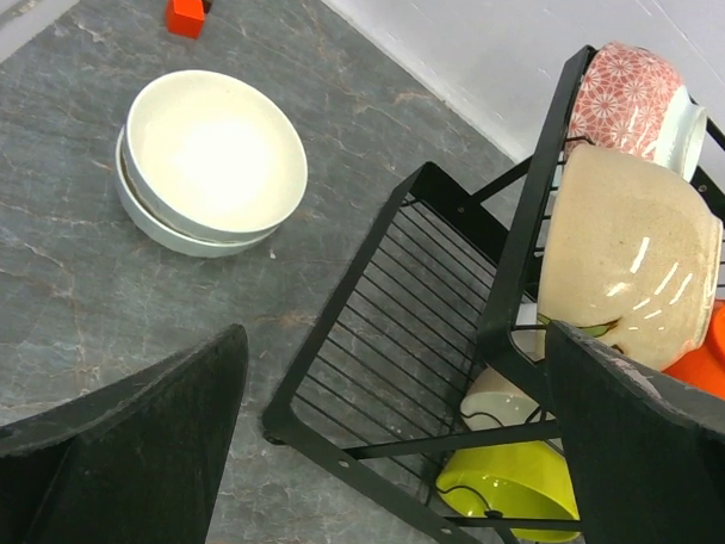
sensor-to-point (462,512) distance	41 cm
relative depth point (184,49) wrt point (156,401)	37 cm
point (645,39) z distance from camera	54 cm
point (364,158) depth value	54 cm
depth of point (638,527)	9 cm
